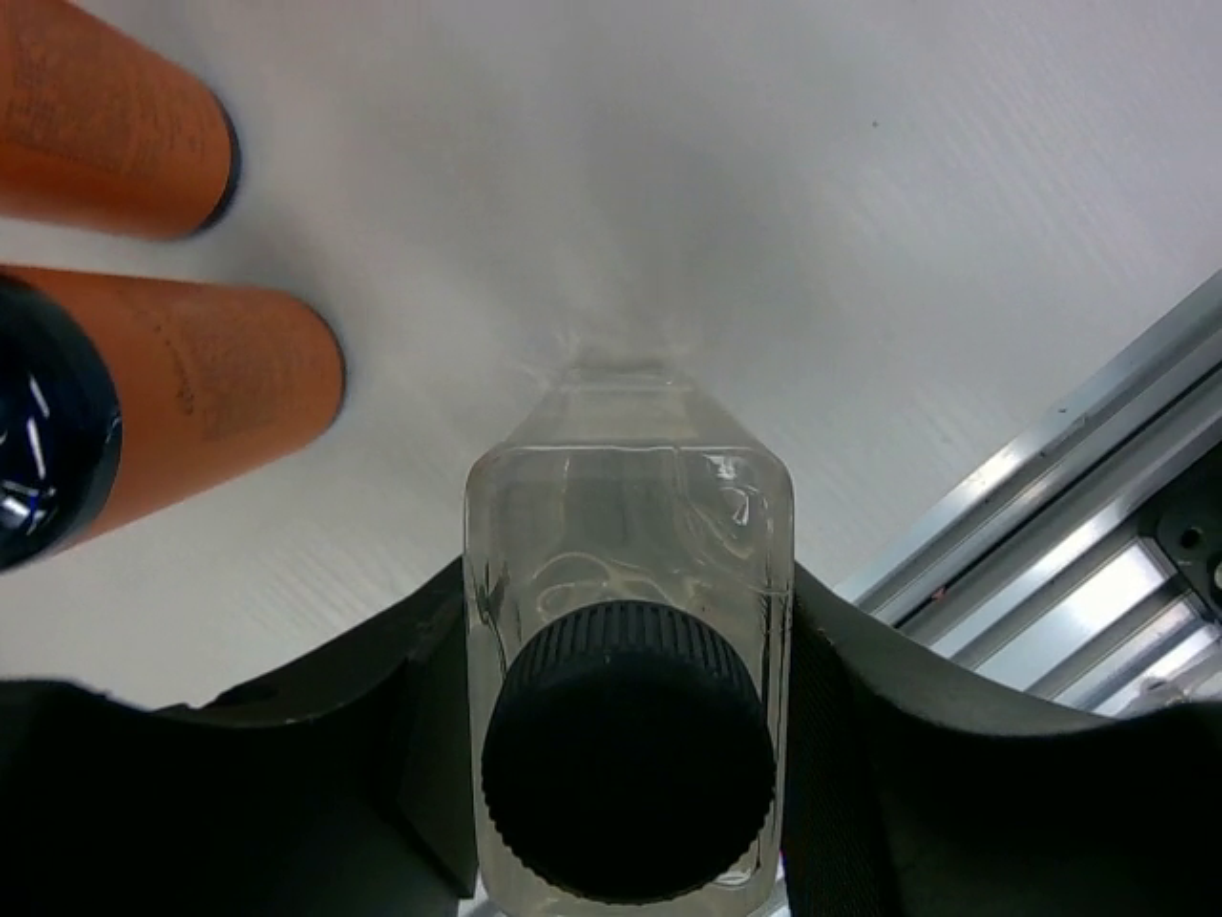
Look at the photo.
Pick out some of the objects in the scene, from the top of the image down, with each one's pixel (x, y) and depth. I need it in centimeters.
1. orange bottle: [100, 130], 17.3 cm
2. orange bottle: [123, 400], 13.5 cm

